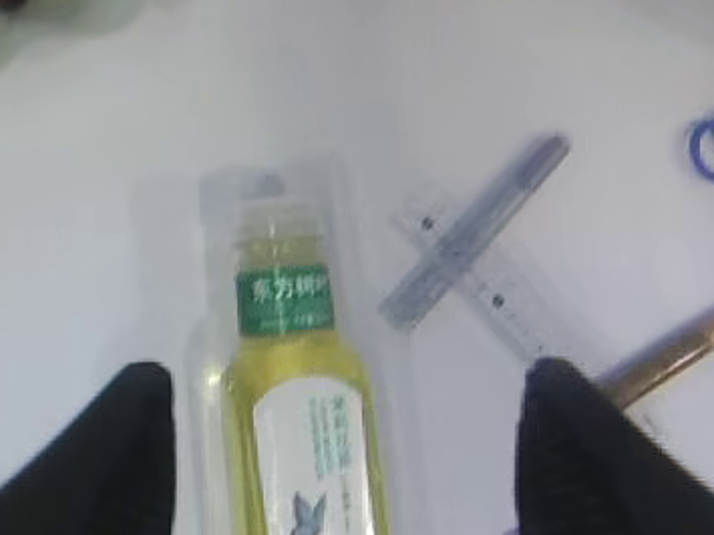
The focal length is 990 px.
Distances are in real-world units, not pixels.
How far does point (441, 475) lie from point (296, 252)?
13.4 cm

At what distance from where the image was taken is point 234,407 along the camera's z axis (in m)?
0.41

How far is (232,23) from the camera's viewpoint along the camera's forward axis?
46.2 cm

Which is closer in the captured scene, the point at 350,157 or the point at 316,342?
the point at 316,342

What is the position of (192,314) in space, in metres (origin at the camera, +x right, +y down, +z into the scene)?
(-0.074, 0.021, 0.446)

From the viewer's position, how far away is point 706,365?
1.687ft

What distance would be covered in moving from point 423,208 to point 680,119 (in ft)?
0.50

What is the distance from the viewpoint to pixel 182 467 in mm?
441

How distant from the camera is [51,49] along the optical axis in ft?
1.44

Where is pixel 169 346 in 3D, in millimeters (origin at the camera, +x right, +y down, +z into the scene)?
(-83, 35, 443)

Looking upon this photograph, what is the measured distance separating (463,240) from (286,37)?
0.13 metres

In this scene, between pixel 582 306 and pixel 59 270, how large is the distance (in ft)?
0.82

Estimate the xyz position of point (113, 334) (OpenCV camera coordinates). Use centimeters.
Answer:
(-10.7, 2.9, 43.7)

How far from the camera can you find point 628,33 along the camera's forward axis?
1.701 feet

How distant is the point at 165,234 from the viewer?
1.463ft

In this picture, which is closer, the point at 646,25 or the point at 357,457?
the point at 357,457

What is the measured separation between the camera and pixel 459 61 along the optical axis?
1.612 ft

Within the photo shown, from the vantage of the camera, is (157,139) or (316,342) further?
(157,139)

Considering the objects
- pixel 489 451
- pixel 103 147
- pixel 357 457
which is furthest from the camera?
pixel 489 451

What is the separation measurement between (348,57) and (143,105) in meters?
0.10

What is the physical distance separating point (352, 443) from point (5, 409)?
14.9 cm

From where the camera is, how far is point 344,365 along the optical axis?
40.8 cm

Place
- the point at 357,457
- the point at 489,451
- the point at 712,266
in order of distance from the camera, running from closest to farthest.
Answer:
the point at 357,457 → the point at 489,451 → the point at 712,266
